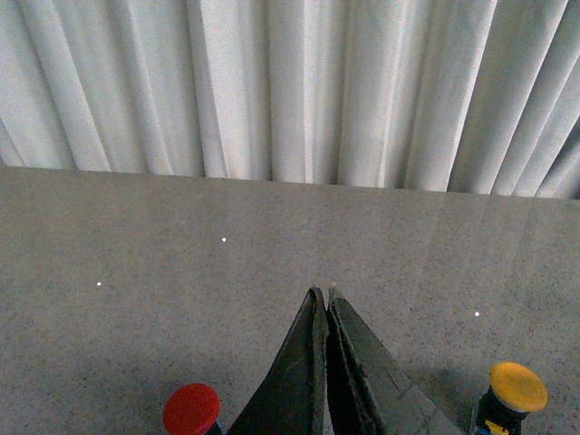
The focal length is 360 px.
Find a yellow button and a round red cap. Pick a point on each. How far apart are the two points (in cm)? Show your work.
Yellow button: pixel (517, 384), depth ~ 26.0 cm
Round red cap: pixel (192, 408), depth ~ 24.4 cm
Gap across the image ~ 23.1 cm
Depth gap = 26.0 - 24.4 = 1.6 cm
Total distance = sqrt(gap across the image**2 + depth gap**2) = sqrt(23.1**2 + 1.6**2) = 23.2 cm
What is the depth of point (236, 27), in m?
0.580
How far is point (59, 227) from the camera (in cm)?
58.4
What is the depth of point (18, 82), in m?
0.661
